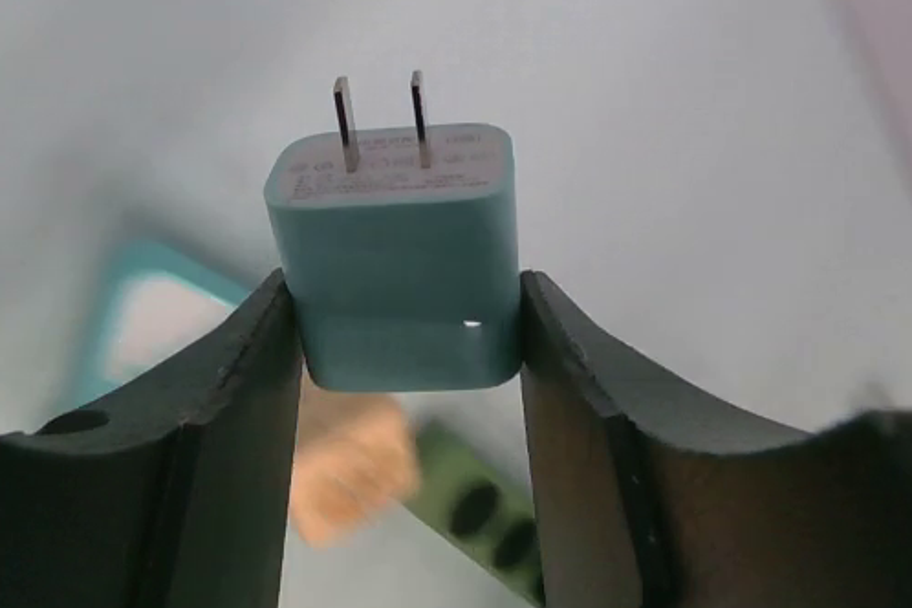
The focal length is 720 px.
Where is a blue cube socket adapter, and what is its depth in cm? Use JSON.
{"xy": [392, 222], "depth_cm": 11.7}
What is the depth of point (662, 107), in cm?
50.0
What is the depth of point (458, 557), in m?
0.47
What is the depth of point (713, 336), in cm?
57.9
